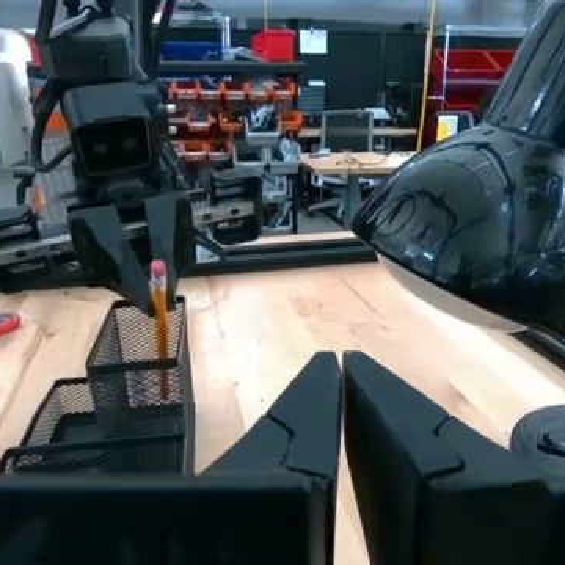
the organizer at pixel 105,415 camera range ... 12.7 in
finger alignment to the organizer at pixel 105,415 ... 5.0 in left; 5.4 in down
